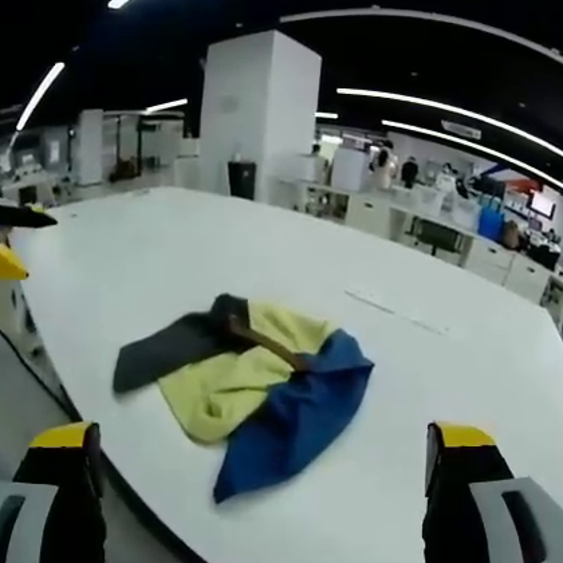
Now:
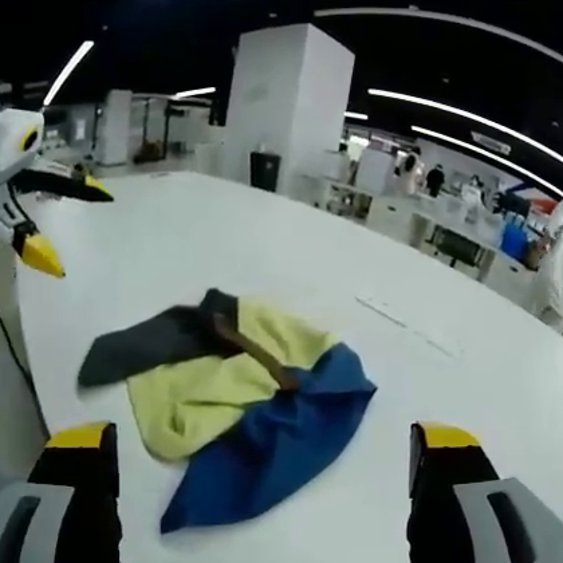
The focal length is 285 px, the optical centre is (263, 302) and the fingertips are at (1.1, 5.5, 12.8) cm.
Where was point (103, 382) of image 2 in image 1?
[137, 386]
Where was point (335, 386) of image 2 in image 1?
[339, 364]
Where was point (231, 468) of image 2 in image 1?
[265, 440]
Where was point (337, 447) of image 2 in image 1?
[349, 412]
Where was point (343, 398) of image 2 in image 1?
[347, 373]
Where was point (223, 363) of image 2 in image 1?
[241, 357]
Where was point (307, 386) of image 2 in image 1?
[316, 366]
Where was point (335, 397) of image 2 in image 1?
[340, 373]
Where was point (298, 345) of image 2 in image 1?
[303, 334]
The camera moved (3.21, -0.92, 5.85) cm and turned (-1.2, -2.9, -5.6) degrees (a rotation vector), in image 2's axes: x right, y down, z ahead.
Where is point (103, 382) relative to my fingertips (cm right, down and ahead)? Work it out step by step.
Match in image 1: (137, 386)
Lens distortion: too large to triangulate
Depth ≈ 29.7 cm
Right of the camera ≈ -19.4 cm
Down from the camera ≈ 9.7 cm
Offset = (right, down, depth) - fingertips = (-19.4, 9.7, 29.7) - (1.1, 5.5, 12.8) = (-20.5, 4.2, 16.9) cm
Between the fingers? no
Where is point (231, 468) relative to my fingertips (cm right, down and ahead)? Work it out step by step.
Match in image 1: (265, 440)
Lens distortion: too large to triangulate
Depth ≈ 23.7 cm
Right of the camera ≈ -3.1 cm
Down from the camera ≈ 15.8 cm
Offset = (right, down, depth) - fingertips = (-3.1, 15.8, 23.7) - (1.1, 5.5, 12.8) = (-4.2, 10.3, 10.9) cm
Between the fingers? no
